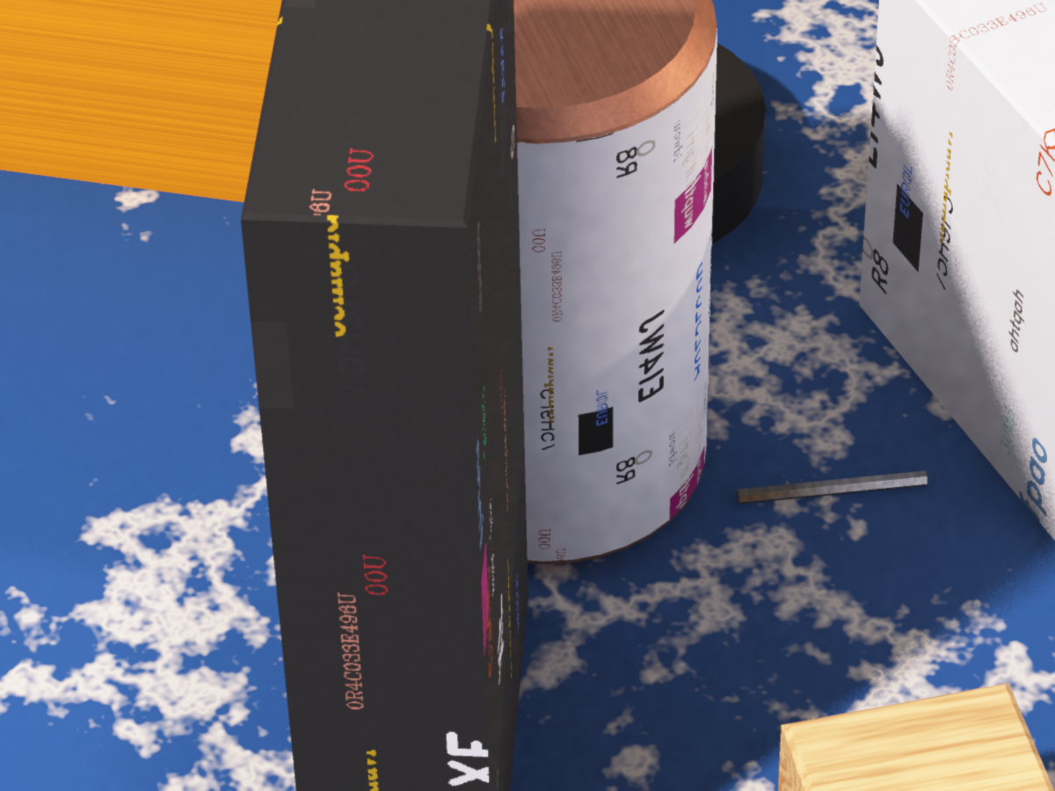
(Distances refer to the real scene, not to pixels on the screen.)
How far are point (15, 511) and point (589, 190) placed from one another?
0.525 feet

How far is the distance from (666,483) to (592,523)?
18 millimetres

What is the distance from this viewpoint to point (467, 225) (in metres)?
0.552

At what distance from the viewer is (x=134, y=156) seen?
2.710 ft

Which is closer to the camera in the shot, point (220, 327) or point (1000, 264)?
point (1000, 264)

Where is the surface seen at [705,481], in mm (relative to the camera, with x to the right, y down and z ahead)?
(37, 18, 765)

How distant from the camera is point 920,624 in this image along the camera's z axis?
736mm

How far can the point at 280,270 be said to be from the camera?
0.561 meters

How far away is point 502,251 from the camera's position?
62.8 cm

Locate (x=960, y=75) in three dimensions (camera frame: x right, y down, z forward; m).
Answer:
(0.085, -0.063, 0.718)

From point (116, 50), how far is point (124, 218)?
1.64 inches

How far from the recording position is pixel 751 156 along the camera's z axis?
81.1cm

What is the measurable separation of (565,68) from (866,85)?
19.7 centimetres

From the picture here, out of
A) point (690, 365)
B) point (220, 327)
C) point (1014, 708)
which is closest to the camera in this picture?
point (1014, 708)

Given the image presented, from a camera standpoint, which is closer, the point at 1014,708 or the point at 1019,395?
the point at 1014,708

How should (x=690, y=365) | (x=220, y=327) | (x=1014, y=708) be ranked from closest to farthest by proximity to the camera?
(x=1014, y=708) < (x=690, y=365) < (x=220, y=327)

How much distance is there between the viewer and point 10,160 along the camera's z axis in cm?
83.5

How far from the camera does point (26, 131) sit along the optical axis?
32.58 inches

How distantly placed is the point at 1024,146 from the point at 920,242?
0.201 ft

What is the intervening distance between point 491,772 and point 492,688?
1.7 centimetres

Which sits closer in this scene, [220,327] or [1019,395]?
[1019,395]

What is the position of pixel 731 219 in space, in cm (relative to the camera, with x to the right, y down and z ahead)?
(4.5, -3.9, 81.6)

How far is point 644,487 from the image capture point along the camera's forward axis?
2.417ft
